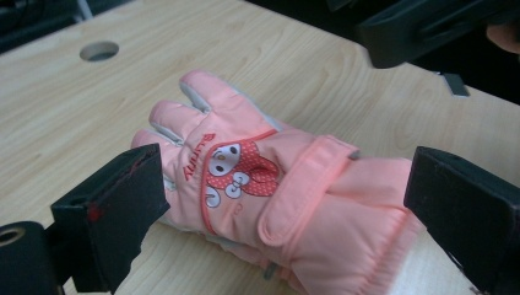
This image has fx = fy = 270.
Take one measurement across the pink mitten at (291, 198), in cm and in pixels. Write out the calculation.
Actual size ≈ 18.5 cm
Edge pixels: (139, 132), (407, 249)
Size in pixels = sqrt((407 - 139)^2 + (249 - 132)^2) = 292 px
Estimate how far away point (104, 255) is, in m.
0.063
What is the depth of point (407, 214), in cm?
12.9
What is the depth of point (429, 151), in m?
0.083
